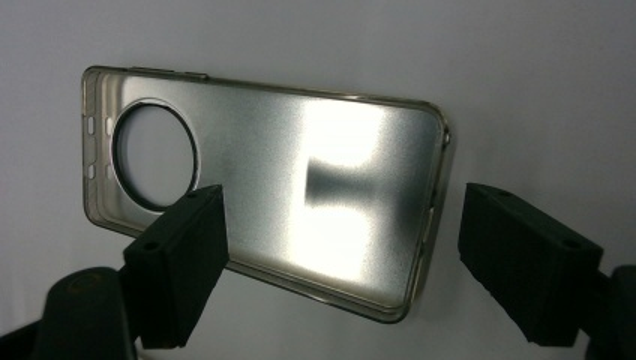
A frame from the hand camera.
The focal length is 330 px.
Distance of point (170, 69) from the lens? approximately 15.3 cm
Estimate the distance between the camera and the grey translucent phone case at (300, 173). approximately 13.4 cm
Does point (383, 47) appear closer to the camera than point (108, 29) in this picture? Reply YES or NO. YES
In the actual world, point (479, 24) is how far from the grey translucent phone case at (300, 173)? approximately 8.1 cm
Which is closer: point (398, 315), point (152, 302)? point (152, 302)
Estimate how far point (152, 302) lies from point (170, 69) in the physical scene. approximately 12.2 cm
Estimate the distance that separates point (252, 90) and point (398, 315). approximately 10.8 cm
